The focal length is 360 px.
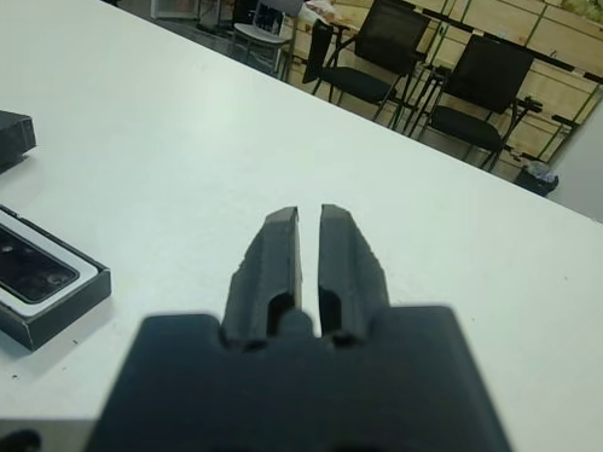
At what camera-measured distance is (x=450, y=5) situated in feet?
9.77

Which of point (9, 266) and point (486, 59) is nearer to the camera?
point (9, 266)

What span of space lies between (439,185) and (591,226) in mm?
263

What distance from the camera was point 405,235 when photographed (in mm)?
374

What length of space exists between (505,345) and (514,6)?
3.29 m

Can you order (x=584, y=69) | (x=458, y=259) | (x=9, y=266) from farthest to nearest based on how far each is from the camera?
(x=584, y=69) > (x=458, y=259) > (x=9, y=266)

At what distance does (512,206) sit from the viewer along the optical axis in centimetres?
52.1

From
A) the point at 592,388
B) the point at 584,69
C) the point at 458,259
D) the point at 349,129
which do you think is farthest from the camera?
the point at 584,69

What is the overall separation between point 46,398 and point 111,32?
67.7cm

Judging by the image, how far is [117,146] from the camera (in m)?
0.35

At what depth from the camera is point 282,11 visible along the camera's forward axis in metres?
3.25

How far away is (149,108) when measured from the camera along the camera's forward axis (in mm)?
443

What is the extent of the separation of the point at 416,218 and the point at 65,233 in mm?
335

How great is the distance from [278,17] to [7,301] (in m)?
3.87

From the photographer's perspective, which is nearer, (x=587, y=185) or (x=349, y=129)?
(x=349, y=129)

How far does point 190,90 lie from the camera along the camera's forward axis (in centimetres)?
53.3

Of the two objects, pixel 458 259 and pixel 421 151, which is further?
pixel 421 151

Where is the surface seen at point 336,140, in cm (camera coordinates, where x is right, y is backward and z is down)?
(5.2, -53.1, -12.6)

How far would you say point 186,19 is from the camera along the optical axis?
4.24m

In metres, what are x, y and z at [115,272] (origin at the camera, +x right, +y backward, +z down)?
(-0.121, -0.235, 0.030)

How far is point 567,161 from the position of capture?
277.4cm

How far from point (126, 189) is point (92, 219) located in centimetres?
4.8

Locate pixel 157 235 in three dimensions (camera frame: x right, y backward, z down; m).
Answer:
(-0.109, -0.274, 0.007)
